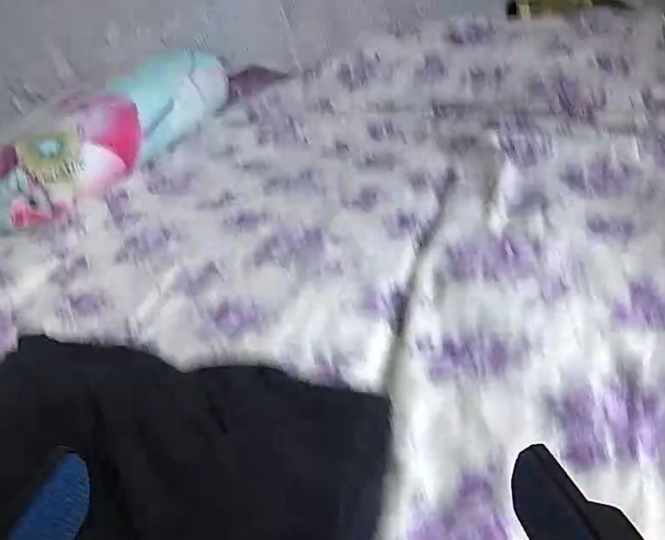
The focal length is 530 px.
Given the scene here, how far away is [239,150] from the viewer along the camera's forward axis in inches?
26.36

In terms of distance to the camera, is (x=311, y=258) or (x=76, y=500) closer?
(x=76, y=500)

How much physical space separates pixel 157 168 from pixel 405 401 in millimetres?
542

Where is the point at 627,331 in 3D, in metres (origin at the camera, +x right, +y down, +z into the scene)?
(0.159, 0.030, 0.253)

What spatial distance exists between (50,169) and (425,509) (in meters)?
0.544

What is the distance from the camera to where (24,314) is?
406 millimetres

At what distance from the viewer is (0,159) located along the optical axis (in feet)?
1.833

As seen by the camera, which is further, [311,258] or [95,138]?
[95,138]

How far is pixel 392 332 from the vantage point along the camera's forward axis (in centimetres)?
29.8

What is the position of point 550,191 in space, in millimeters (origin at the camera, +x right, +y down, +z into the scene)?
(180, -67, 412)

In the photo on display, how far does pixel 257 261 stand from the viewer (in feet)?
1.301

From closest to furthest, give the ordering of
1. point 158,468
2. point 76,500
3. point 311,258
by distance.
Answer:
point 76,500 → point 158,468 → point 311,258

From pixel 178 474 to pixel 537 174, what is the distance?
1.262 feet

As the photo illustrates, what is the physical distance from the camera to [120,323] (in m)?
0.363

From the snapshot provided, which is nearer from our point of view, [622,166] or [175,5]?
[622,166]

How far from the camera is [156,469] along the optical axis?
21.3 centimetres

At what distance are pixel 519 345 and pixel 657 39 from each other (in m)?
0.530

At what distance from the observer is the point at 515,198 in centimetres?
41.5

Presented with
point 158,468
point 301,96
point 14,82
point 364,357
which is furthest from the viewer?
point 14,82

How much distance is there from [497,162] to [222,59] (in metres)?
0.566

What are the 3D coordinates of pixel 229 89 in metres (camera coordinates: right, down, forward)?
(-0.170, -0.306, 0.848)

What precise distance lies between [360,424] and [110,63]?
3.002 feet

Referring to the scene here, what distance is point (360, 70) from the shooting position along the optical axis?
2.243 ft
